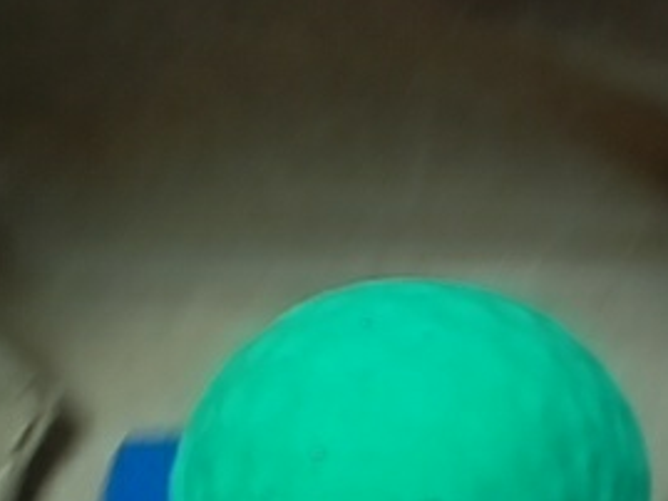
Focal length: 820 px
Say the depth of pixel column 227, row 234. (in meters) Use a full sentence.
Pixel column 227, row 234 appears at a camera distance of 0.146 m.
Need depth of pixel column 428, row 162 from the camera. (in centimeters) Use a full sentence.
Pixel column 428, row 162 is at a depth of 13.7 cm.
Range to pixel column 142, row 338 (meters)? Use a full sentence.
The z-distance from the camera to pixel column 142, row 338 is 0.143 m.
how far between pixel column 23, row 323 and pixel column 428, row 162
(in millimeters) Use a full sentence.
Between pixel column 23, row 323 and pixel column 428, row 162, the distance is 75 mm.
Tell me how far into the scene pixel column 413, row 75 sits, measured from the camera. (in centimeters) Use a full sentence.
The range from the camera to pixel column 413, row 75 is 12.6 cm.
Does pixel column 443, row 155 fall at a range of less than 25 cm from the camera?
yes
